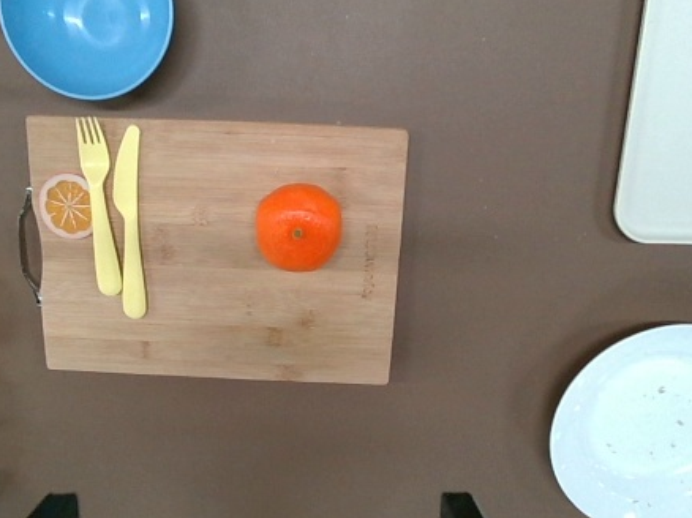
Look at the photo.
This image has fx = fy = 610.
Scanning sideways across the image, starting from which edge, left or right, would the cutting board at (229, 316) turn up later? Right
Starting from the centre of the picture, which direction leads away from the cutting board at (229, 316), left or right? Right
